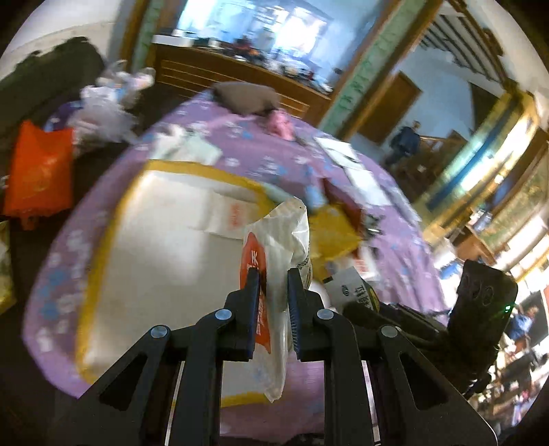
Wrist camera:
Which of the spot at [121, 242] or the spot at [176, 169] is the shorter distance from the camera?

That would be the spot at [121, 242].

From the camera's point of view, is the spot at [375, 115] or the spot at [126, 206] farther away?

I'd go with the spot at [375, 115].

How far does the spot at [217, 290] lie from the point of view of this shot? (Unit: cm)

Close to 23.4 cm.

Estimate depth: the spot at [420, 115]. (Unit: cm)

Somewhere near 346.5 cm.

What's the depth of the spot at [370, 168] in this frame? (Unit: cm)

Its depth is about 80.0 cm.

